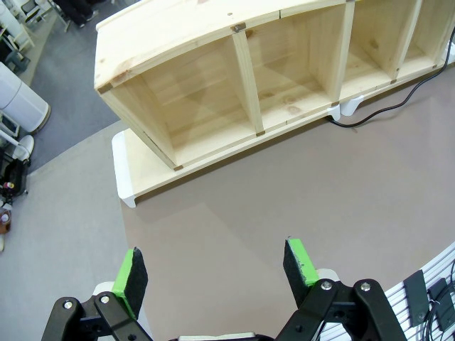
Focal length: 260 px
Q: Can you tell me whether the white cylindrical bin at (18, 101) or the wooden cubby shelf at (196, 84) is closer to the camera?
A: the wooden cubby shelf
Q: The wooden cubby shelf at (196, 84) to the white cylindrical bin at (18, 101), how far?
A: ~176.7 cm
